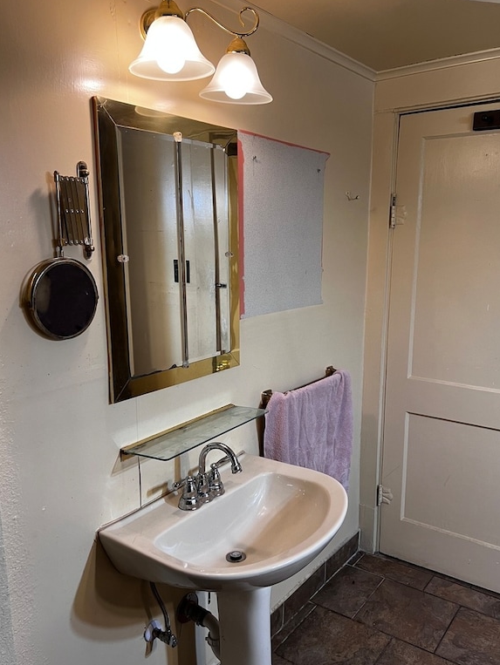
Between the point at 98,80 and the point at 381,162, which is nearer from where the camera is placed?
the point at 98,80

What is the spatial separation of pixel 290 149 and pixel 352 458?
141cm

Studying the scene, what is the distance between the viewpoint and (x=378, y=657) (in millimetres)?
1933

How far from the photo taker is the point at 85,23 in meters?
1.19

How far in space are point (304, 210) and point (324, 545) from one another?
118 centimetres

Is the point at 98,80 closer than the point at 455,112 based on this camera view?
Yes

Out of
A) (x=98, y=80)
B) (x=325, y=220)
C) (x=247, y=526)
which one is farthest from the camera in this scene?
(x=325, y=220)

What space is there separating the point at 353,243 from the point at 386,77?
0.70 m

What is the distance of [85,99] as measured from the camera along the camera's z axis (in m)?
1.20

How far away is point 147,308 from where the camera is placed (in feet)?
4.55

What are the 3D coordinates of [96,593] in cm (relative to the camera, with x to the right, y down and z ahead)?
(-38, 65, 134)

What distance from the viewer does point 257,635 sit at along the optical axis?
1442 millimetres

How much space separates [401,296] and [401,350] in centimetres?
24

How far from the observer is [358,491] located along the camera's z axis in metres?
2.57

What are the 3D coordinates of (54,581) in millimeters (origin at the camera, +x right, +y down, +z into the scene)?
(-450, 576, 1232)

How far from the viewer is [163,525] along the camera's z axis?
1372 mm

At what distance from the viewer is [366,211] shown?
7.78 ft

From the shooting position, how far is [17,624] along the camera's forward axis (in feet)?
3.82

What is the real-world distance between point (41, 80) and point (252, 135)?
741 millimetres

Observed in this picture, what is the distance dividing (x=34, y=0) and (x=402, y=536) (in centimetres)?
245

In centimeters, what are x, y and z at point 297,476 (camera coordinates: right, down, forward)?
(14, 44, 163)

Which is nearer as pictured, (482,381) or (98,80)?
(98,80)

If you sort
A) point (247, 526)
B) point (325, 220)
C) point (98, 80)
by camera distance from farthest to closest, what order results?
point (325, 220), point (247, 526), point (98, 80)
